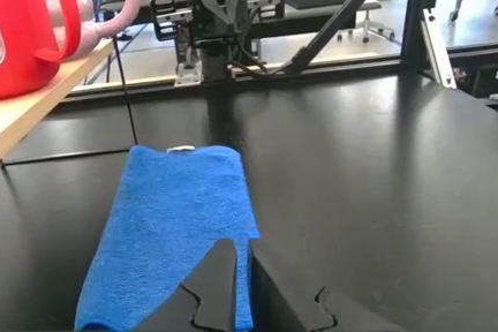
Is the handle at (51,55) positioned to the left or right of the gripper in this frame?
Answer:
left
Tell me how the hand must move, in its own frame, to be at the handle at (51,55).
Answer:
4.6 in to the left, 2.2 in up, 6.9 in forward
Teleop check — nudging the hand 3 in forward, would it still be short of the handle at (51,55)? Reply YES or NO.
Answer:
YES
